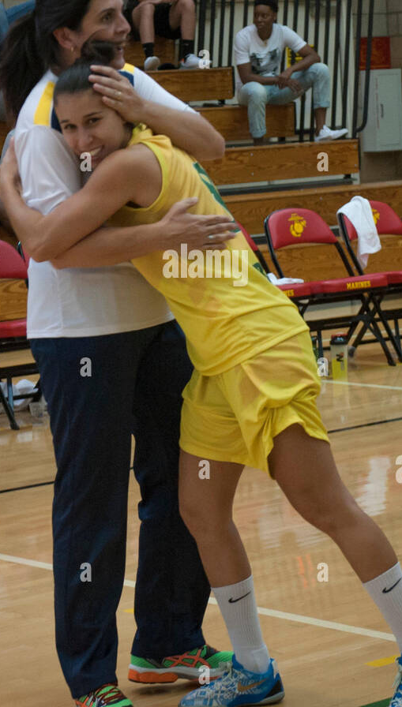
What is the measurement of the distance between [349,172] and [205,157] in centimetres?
873

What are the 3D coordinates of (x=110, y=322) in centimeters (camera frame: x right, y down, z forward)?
(-18, -6, 279)

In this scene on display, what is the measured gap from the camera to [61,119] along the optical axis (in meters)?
2.68

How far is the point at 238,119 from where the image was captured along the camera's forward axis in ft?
37.3

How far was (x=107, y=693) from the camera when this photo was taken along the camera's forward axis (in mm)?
2888

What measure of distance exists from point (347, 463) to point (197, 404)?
278cm

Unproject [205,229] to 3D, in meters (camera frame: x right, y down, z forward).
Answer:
(0.01, -0.24, 2.67)

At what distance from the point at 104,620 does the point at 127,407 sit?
44 centimetres

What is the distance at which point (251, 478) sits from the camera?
18.0ft

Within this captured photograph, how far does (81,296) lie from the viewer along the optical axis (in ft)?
9.14

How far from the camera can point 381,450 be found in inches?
226

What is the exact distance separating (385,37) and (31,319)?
11.5 meters

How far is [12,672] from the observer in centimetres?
336

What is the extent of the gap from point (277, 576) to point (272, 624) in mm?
454

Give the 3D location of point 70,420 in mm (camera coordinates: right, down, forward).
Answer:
(-266, 136, 2813)

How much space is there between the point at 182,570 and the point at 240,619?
24 centimetres

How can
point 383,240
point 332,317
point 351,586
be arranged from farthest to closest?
1. point 383,240
2. point 332,317
3. point 351,586

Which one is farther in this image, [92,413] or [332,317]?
[332,317]

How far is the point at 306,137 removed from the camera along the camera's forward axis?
40.2 feet

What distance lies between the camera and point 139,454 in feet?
10.0

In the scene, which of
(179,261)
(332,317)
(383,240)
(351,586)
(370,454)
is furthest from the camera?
(383,240)

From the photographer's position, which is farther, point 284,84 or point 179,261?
point 284,84

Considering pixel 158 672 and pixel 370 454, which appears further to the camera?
pixel 370 454
